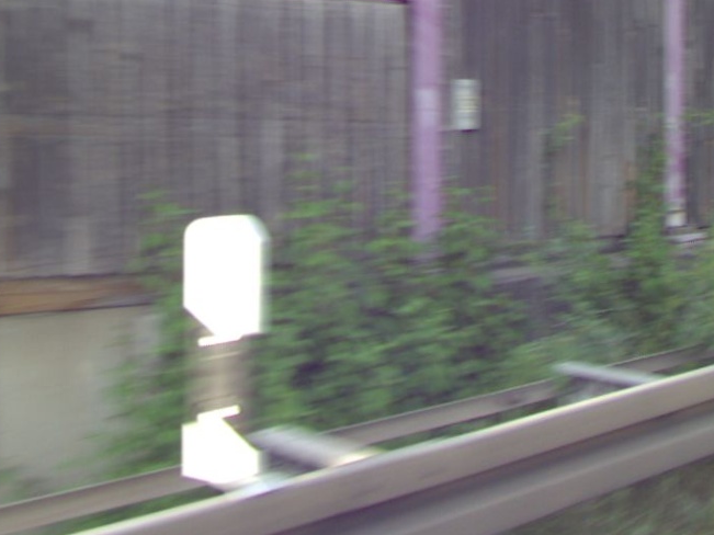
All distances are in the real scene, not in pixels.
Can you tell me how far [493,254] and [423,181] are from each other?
55 centimetres

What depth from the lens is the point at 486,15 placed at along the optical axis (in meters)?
4.95

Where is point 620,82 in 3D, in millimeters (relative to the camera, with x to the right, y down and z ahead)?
(1384, -937, 5712)

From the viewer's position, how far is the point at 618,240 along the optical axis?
5.85 metres

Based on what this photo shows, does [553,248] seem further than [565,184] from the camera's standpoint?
No

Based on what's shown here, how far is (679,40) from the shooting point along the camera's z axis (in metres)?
6.08

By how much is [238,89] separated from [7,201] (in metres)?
0.99

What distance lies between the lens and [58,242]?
157 inches

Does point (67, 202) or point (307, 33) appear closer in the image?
point (67, 202)

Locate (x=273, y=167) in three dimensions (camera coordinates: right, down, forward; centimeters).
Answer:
(-34, -39, 443)

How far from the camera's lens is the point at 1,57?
3797mm

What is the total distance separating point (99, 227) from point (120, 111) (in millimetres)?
429

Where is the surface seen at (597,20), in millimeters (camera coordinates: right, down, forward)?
(1237, -1229, 5567)

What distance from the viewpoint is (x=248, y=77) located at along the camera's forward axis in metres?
4.29

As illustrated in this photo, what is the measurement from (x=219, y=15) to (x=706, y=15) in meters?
3.23

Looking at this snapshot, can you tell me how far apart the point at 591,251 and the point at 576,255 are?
0.61 meters

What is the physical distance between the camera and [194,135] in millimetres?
4243

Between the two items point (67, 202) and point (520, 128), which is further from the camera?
point (520, 128)

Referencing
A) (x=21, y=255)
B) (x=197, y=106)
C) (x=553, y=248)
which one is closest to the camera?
(x=21, y=255)

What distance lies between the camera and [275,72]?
4357mm

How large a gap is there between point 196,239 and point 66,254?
502mm

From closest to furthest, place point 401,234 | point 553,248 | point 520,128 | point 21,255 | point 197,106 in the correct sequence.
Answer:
point 21,255
point 197,106
point 401,234
point 553,248
point 520,128

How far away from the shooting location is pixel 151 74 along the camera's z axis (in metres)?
4.10
